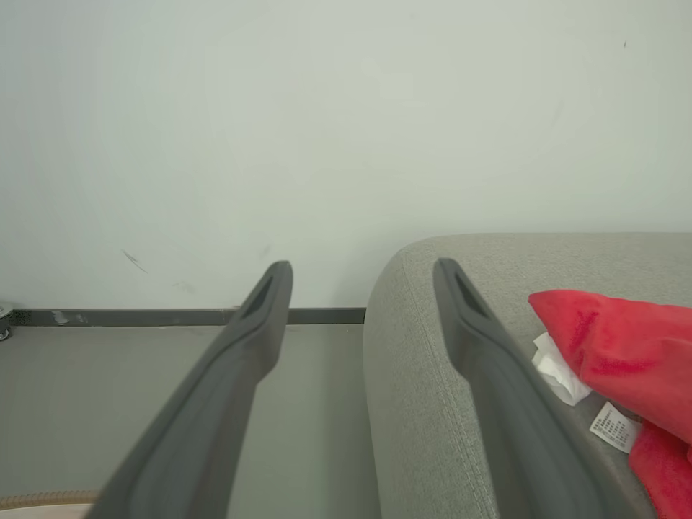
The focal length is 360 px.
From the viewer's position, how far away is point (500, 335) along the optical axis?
7.9cm

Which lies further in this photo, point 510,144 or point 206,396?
point 510,144

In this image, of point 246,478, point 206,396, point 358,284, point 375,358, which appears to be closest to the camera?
point 206,396

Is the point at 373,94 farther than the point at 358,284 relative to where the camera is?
No

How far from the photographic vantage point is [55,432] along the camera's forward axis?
602mm

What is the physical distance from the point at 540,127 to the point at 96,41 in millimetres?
742

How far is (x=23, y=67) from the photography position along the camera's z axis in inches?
22.55

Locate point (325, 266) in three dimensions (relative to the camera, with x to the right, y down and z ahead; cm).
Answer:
(-4.6, 1.5, 79.1)

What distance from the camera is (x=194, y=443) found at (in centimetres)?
6.0

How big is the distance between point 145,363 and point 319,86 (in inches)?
25.90

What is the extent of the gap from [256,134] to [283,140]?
0.047 metres

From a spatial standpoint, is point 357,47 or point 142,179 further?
point 142,179

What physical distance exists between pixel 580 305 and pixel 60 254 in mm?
925

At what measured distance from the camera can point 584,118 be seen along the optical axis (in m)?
0.631

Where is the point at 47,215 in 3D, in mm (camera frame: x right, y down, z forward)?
(-599, -88, 702)

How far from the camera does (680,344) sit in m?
0.227

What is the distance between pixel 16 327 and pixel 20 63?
0.604 m

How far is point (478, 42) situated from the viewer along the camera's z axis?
571 mm

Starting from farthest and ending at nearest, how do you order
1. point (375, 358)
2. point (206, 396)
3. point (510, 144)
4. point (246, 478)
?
point (510, 144)
point (246, 478)
point (375, 358)
point (206, 396)

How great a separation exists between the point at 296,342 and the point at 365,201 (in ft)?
1.199

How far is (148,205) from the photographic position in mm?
702

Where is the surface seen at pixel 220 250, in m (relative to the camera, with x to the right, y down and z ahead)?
(-0.268, -0.019, 0.758)

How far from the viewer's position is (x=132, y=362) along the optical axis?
75.1 cm
